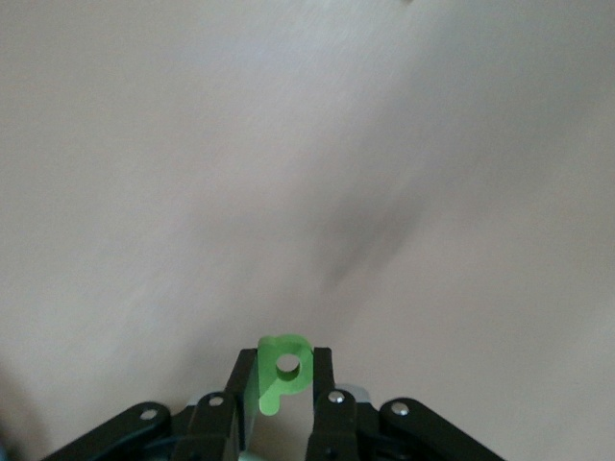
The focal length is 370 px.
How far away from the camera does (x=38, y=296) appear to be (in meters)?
0.214

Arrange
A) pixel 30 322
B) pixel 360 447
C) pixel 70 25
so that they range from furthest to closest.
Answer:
pixel 30 322 > pixel 70 25 > pixel 360 447

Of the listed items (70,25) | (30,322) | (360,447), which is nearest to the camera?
(360,447)

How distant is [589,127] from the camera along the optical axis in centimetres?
20.2

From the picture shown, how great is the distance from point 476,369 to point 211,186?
195 mm

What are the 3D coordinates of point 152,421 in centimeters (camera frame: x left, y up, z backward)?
(4.4, -5.4, -10.4)

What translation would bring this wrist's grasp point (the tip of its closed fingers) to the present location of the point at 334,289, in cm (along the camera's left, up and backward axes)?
(-2.6, 2.6, -5.4)

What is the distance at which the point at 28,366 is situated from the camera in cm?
22.2

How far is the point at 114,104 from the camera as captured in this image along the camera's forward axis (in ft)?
0.634

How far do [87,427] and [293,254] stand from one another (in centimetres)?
17.2

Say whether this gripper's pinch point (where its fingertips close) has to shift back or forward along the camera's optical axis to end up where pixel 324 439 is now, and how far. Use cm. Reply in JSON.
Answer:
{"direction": "back", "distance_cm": 7.4}

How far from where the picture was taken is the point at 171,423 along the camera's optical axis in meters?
0.111

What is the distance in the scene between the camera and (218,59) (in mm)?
190

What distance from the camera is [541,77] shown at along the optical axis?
0.196 metres

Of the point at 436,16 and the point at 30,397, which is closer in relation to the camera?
the point at 436,16

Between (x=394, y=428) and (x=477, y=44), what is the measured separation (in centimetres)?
18.8

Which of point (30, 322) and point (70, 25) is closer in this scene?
point (70, 25)

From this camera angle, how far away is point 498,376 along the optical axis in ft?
0.765

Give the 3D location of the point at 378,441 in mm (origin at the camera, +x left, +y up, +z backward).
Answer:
(-20, -59, -105)

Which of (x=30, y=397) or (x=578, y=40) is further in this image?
(x=30, y=397)

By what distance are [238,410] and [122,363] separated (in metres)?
0.138

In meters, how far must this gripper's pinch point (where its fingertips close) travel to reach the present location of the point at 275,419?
0.092

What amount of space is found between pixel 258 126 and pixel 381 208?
8.1 centimetres

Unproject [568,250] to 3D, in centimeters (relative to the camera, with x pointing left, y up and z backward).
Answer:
(-15.3, -1.1, -21.7)

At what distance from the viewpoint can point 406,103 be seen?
197mm

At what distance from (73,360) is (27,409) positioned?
4.6 centimetres

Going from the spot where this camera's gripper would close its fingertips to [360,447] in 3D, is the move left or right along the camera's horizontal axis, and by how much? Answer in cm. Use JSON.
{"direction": "right", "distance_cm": 2.5}
